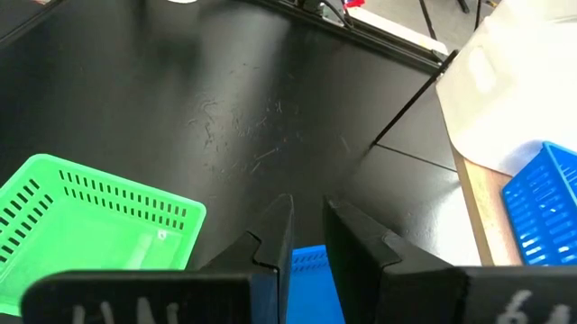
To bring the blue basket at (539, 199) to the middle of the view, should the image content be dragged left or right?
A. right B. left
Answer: B
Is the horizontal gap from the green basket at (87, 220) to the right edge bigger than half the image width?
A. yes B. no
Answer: A
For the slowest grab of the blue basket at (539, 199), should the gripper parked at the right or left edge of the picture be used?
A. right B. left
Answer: B
